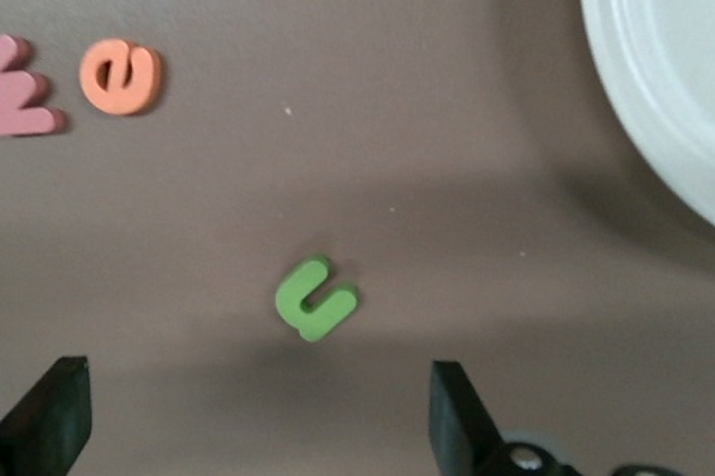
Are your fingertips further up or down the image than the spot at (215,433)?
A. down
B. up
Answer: B
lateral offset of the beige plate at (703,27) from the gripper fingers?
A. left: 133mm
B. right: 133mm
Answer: B
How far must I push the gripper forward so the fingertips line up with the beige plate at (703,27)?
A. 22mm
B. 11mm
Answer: A
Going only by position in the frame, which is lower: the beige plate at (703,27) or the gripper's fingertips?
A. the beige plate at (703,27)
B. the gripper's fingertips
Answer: B
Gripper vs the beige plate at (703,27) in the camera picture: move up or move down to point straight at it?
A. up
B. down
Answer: A
